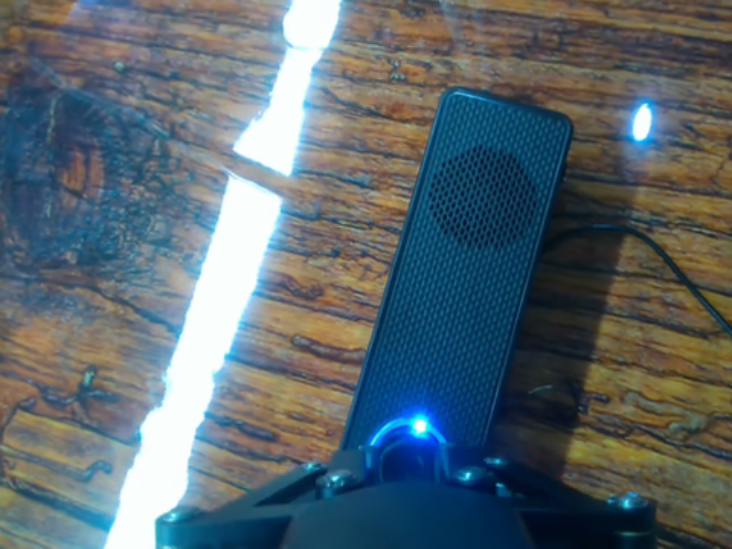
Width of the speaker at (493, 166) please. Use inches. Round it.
I'd say 2 in.
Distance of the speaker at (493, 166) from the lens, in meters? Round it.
About 0.29 m.
